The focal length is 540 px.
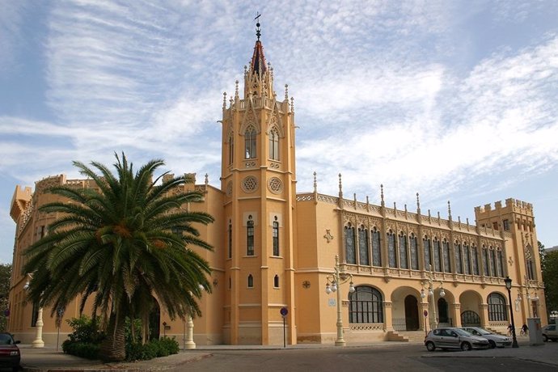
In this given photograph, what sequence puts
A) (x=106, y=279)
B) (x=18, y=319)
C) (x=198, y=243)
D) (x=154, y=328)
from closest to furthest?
(x=106, y=279)
(x=198, y=243)
(x=154, y=328)
(x=18, y=319)

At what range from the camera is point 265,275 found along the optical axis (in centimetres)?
3872

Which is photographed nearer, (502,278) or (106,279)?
(106,279)

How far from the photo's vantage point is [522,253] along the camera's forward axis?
206 feet

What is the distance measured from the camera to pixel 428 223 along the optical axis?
172 ft

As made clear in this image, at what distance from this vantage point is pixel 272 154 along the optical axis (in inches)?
1663

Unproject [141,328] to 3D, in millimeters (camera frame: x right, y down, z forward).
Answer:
(-6553, 6824, 25906)

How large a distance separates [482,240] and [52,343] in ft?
143

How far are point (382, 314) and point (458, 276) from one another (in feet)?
41.0

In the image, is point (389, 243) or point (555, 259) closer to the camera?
point (389, 243)

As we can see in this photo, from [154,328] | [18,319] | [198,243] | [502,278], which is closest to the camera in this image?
[198,243]

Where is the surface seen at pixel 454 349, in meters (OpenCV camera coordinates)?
(9.77, 9.10, 30.11)

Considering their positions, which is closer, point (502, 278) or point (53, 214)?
point (53, 214)

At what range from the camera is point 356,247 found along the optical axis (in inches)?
1764

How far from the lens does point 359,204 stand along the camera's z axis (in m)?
46.6

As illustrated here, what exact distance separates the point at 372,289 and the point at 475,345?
16222mm

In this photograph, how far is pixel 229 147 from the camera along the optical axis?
4341cm

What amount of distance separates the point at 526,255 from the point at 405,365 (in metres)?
49.9

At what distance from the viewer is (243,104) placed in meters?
43.1

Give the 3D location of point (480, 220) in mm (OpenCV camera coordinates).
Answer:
(25342, 4317, 68062)

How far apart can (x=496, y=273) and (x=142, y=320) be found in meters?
47.0

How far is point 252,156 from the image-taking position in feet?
137

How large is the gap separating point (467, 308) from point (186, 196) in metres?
43.4
